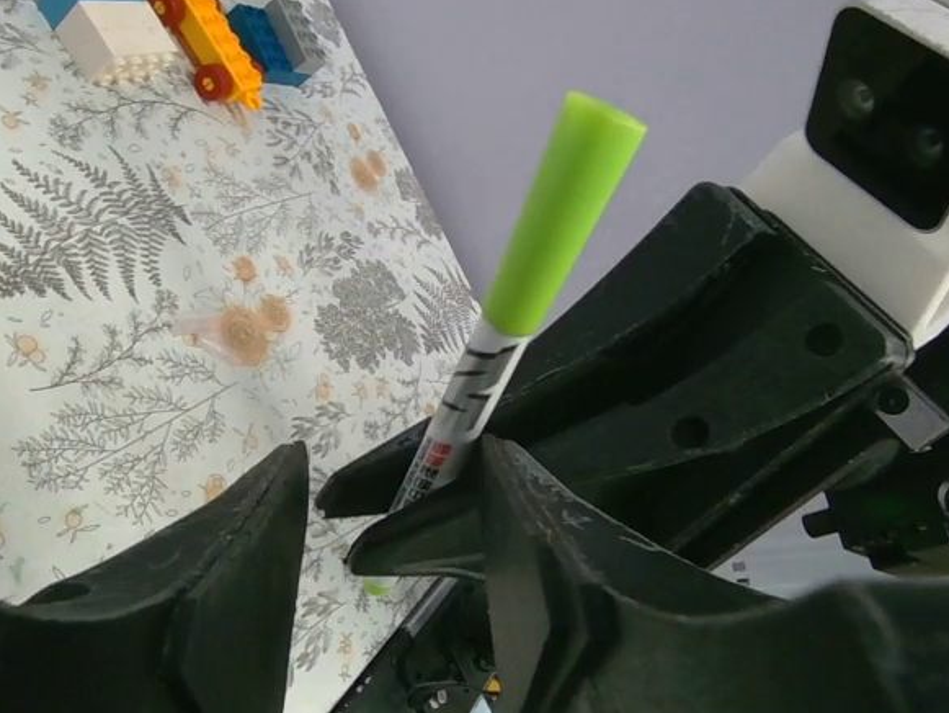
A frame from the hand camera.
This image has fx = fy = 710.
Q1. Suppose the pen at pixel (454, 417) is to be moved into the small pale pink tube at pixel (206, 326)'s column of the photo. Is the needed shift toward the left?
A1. yes

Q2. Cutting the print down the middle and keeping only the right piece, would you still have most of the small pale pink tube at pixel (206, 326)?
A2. no

